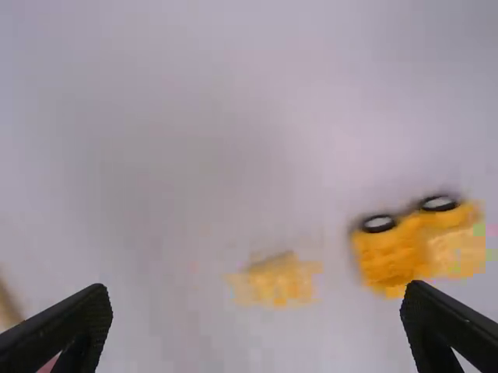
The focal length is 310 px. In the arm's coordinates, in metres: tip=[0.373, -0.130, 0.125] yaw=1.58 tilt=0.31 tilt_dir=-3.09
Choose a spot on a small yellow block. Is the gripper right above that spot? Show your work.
Small yellow block: pixel (279, 282)
Going straight down, the gripper lands at: (259, 204)
Offset right in the image ~ 0.015 m
Offset up in the image ~ -0.059 m
Image right, in the arm's axes = (cos(yaw), sin(yaw)) = (cos(1.58), sin(1.58)) = (-0.009, 1.000)
Image up, in the arm's axes = (-sin(yaw), cos(yaw)) = (-1.000, -0.009)
Move = offset right * image right + offset up * image up = 0.015 * (-0.009, 1.000) + (-0.059) * (-1.000, -0.009) = (0.059, 0.016) m
Target = tip + move = (0.373, -0.130) + (0.059, 0.016) = (0.432, -0.114) m
Distance to move = sqrt(0.059**2 + 0.016**2) = 0.061 m
Lined up (within 0.02 m)? 0.061 >= 0.02, so no
